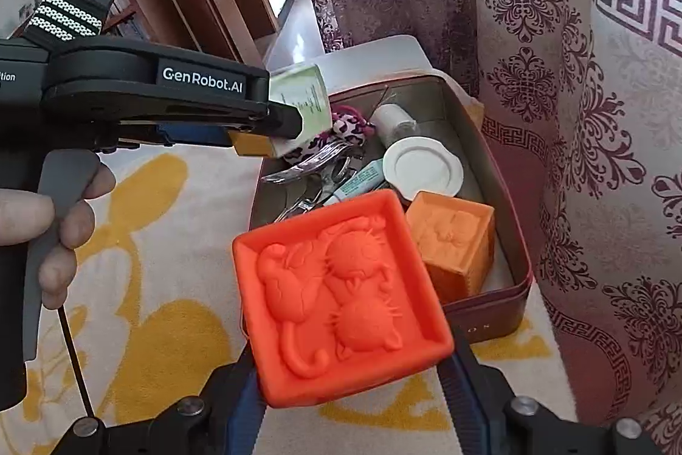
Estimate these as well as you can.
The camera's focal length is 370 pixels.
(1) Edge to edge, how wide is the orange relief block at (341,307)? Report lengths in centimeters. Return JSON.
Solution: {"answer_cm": 5.1}
